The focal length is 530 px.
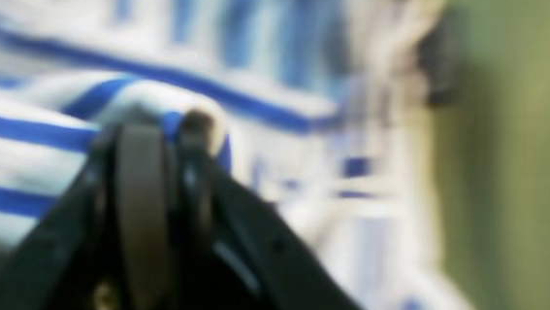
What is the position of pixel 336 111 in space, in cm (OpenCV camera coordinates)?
(1.8, -1.3, 18.0)

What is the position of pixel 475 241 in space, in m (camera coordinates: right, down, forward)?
(0.060, 0.027, 0.177)

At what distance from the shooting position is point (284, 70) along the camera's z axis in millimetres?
181

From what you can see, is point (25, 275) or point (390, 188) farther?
point (390, 188)

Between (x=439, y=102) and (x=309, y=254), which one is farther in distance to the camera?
(x=439, y=102)

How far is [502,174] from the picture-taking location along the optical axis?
0.185 metres

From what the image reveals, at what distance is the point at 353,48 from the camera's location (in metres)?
0.188

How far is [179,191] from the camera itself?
99 millimetres

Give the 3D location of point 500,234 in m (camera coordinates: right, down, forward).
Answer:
(0.067, 0.025, 0.179)

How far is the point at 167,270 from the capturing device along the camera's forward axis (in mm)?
93

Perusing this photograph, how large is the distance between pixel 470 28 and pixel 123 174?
0.145 m

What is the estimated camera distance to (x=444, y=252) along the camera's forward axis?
0.175 m

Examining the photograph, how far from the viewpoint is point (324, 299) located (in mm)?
74

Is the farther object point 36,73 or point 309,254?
point 36,73

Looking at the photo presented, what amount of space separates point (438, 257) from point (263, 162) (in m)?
0.061

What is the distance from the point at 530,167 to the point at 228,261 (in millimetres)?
132

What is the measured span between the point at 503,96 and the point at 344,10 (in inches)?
2.29

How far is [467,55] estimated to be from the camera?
19.5 cm

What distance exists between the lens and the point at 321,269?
8.0 cm

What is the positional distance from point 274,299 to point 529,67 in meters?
0.156

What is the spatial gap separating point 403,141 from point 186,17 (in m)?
0.081
